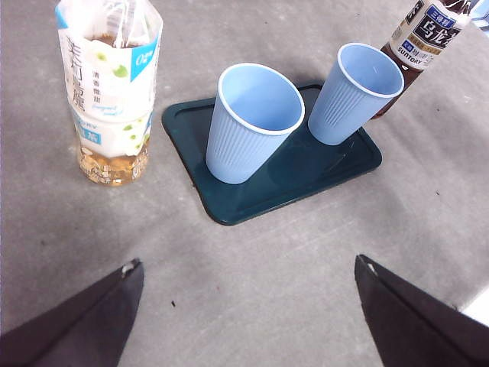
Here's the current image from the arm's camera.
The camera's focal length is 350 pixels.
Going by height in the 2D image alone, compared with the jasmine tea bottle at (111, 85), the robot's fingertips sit lower.
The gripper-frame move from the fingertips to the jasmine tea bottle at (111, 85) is 93 mm left, 52 mm up and 133 mm forward.
